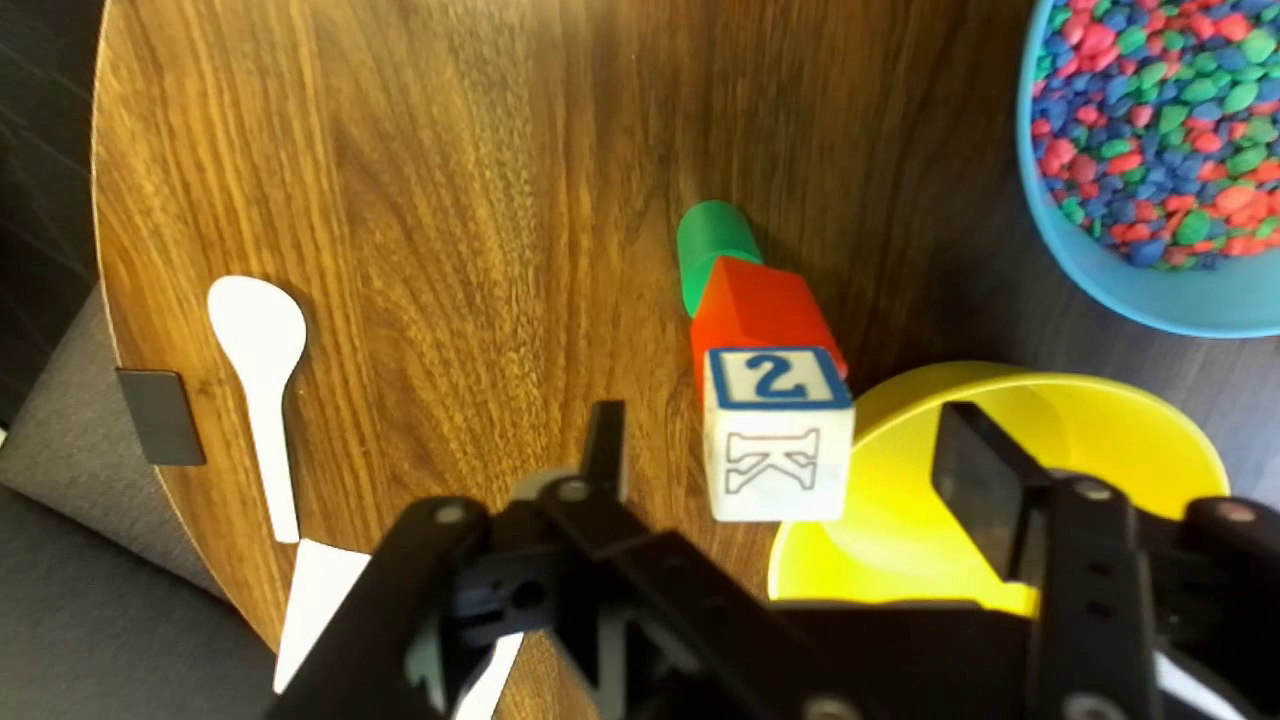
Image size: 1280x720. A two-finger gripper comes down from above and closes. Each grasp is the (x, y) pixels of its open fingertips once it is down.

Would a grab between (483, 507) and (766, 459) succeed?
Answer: No

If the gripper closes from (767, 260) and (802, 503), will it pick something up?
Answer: Yes

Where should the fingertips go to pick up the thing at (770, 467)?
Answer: [[660, 393], [866, 395]]

